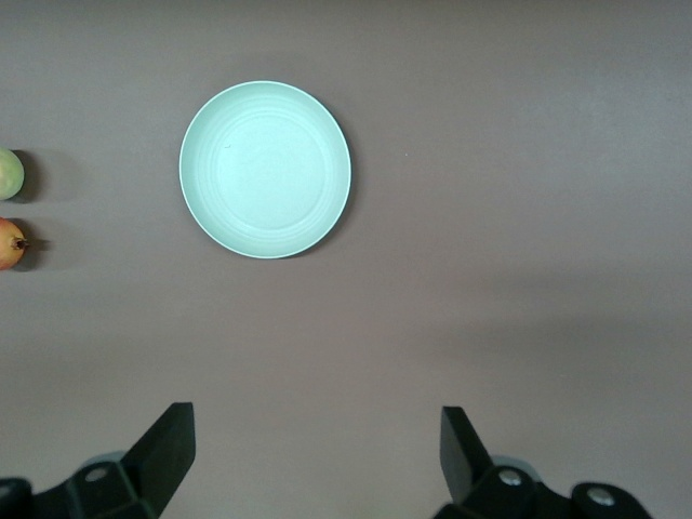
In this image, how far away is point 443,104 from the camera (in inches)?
21.26

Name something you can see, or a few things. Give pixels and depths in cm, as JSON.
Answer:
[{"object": "green plate", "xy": [266, 169], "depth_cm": 56.6}]

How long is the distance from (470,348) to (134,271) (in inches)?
19.56

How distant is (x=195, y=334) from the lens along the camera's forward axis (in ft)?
2.020

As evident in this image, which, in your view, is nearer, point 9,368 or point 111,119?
point 111,119

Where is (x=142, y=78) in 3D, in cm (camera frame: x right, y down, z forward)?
(-27.8, -24.6, 55.9)

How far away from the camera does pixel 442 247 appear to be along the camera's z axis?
1.874ft

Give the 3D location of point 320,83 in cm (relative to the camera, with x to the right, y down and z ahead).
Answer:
(-3.7, -23.2, 54.6)

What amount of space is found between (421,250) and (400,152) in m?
0.133

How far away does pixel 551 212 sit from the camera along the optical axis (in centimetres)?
55.4

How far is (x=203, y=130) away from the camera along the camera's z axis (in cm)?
55.3

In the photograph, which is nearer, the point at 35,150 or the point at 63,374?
the point at 35,150

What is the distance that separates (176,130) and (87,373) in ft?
1.299

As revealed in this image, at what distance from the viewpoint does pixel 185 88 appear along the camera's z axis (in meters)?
0.557

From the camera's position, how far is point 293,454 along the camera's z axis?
2.093 ft

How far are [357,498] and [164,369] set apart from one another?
0.356 metres

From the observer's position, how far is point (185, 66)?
0.553 m

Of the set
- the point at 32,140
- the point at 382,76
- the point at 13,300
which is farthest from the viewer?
the point at 13,300
